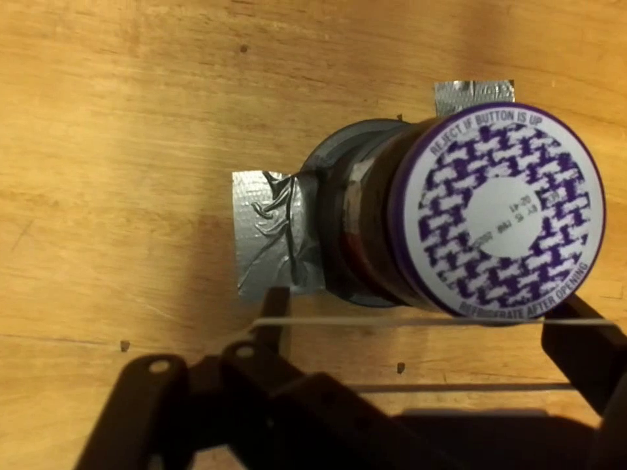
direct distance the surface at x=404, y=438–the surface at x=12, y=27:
264 mm
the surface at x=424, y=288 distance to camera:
142 mm
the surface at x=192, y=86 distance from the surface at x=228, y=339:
134 mm
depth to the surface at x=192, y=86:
250 mm
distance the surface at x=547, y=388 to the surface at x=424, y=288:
195 mm
